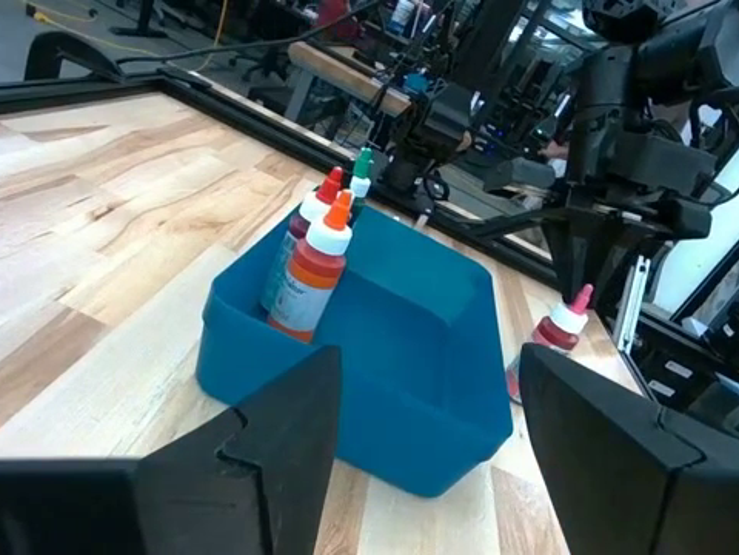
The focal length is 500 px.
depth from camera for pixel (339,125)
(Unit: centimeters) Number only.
324.6

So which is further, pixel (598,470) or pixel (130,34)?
pixel (130,34)

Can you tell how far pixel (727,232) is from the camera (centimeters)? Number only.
305.7

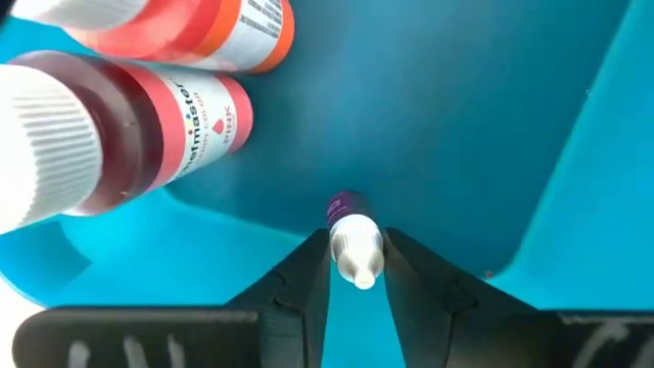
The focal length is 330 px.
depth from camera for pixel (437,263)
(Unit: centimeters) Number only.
7.8

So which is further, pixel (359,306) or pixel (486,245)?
pixel (486,245)

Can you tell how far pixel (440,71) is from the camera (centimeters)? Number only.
12.7

